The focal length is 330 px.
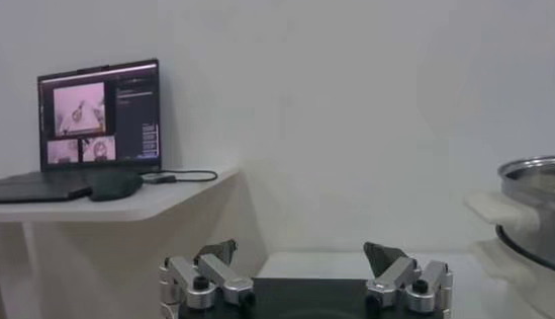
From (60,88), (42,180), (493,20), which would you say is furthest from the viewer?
(60,88)

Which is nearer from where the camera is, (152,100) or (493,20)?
(493,20)

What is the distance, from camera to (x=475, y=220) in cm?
64.5

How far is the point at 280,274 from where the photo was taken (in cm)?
65.1

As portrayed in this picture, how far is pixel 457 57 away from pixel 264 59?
0.389 m

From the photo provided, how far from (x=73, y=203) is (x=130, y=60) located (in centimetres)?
43.5

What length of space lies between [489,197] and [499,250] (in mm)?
60

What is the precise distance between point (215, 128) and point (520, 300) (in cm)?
63.4

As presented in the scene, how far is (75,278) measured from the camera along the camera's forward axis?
937mm

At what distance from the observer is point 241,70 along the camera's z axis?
74.8 centimetres

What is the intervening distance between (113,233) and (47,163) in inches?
9.38

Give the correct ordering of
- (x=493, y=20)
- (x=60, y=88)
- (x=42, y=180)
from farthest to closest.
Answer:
(x=60, y=88)
(x=42, y=180)
(x=493, y=20)

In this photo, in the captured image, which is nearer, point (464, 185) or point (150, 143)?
point (464, 185)

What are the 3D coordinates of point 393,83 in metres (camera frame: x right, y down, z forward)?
(0.235, -0.152, 0.663)

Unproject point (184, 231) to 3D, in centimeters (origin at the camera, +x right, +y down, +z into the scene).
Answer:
(-22.9, 17.8, 82.7)

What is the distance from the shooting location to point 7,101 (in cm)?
93.7

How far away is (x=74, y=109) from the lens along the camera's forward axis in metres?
0.827

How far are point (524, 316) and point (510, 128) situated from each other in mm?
394

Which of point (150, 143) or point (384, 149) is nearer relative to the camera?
point (384, 149)

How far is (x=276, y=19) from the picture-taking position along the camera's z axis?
0.716m

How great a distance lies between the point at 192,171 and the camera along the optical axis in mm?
685

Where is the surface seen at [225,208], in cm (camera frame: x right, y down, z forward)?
(-12.1, 11.5, 79.1)

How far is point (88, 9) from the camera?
0.840 m
